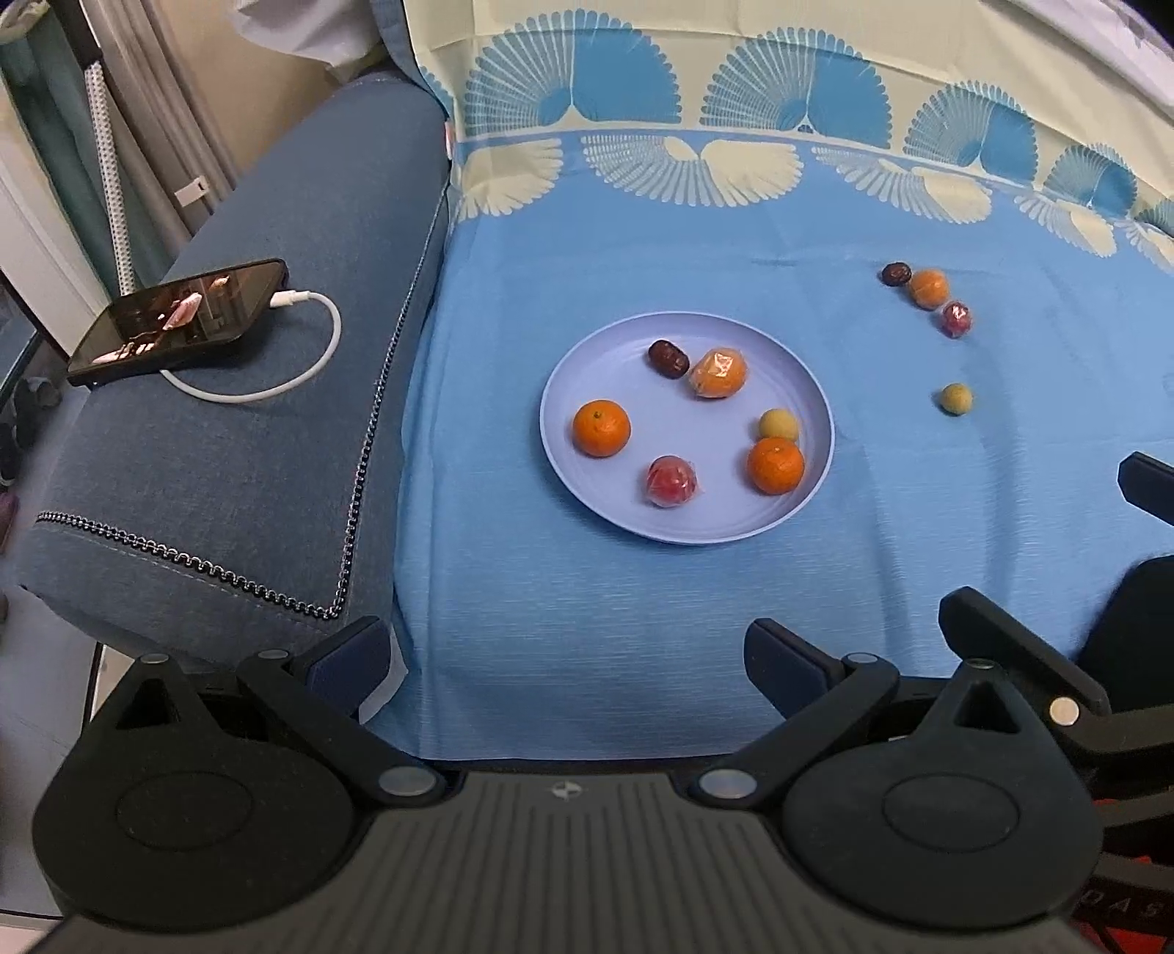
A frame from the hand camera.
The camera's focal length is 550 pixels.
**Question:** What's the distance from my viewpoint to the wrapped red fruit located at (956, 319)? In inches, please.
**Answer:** It's about 15.0 in away.

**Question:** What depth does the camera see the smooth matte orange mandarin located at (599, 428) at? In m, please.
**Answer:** Around 0.346 m.

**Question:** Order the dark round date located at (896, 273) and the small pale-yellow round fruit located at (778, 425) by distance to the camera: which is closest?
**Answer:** It's the small pale-yellow round fruit.

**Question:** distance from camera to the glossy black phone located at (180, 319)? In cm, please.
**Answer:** About 24.3 cm from the camera.

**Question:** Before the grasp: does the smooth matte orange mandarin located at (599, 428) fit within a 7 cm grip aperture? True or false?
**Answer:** True

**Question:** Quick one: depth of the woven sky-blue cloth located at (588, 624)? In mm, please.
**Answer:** Roughly 308 mm from the viewpoint.

